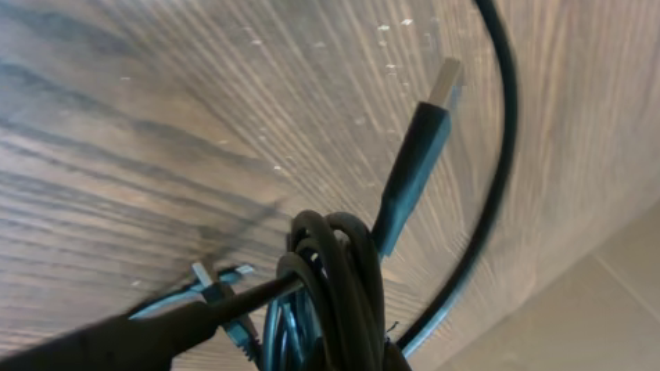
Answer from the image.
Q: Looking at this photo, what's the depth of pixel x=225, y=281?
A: approx. 0.243 m
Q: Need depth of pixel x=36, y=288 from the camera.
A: approx. 0.179 m
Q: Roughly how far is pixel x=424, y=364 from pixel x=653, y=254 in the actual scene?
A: approx. 0.530 m
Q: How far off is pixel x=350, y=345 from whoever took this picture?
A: approx. 0.081 m
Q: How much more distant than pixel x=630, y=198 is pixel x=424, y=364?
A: approx. 0.109 m
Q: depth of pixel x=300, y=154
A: approx. 0.200 m
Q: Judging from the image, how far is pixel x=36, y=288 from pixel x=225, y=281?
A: approx. 0.086 m
